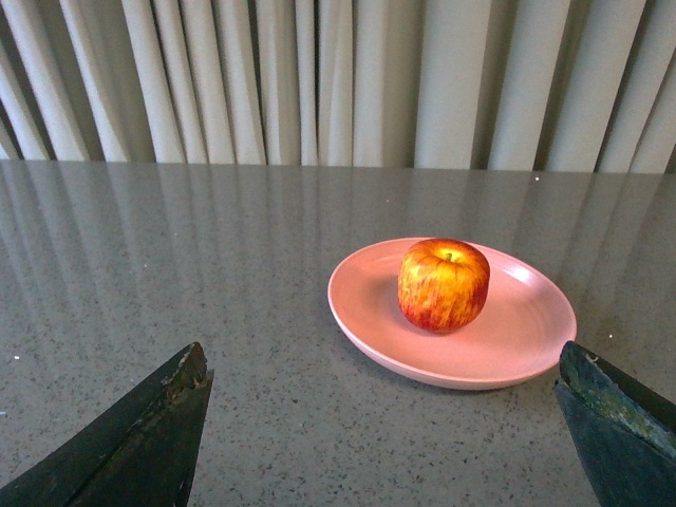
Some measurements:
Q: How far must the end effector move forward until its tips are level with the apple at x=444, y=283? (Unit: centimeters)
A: 17.2 centimeters
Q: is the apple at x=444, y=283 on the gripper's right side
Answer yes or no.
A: Yes
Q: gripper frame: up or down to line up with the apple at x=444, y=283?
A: Down
